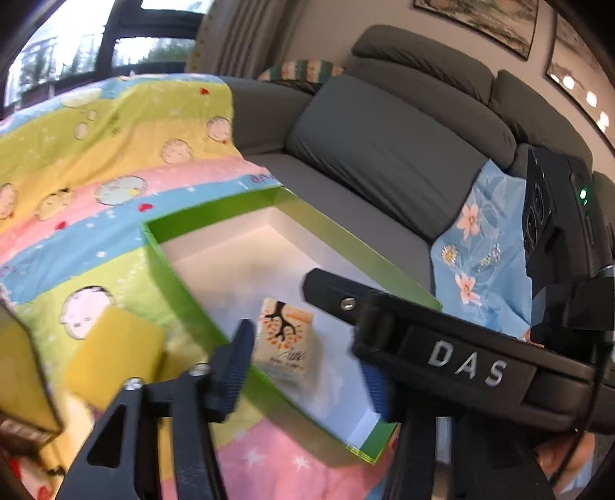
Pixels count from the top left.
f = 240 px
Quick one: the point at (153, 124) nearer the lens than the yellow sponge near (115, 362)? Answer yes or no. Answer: No
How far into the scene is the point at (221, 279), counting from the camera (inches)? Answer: 10.2 in
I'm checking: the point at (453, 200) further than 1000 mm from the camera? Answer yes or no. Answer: No
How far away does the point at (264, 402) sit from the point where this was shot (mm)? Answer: 148 mm
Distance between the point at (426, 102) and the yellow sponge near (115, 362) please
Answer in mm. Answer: 906 mm
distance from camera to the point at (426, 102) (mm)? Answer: 560 mm
